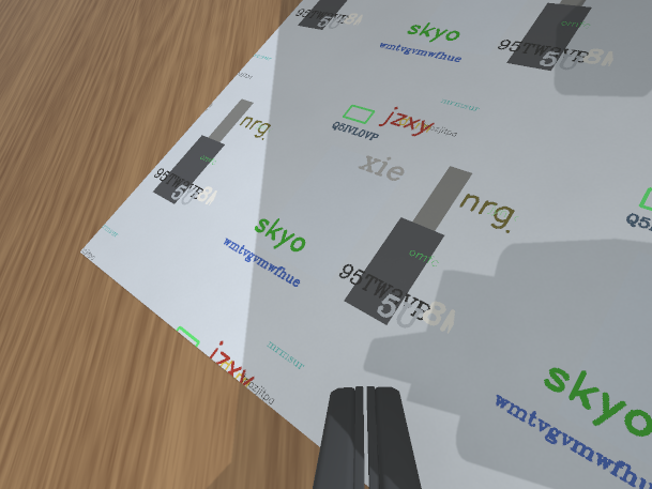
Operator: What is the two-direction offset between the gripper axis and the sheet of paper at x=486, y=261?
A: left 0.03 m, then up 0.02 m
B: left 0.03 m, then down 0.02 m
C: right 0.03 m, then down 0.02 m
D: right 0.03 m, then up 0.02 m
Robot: D
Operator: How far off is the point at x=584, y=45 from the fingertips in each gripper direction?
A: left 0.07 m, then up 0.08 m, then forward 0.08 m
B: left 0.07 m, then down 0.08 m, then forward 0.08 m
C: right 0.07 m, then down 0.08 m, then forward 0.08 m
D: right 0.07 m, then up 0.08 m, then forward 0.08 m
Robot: D
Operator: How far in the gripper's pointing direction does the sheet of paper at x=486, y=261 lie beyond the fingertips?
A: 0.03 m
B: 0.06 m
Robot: A
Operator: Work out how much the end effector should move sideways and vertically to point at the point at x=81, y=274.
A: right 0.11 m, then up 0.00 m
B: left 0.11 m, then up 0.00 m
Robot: B
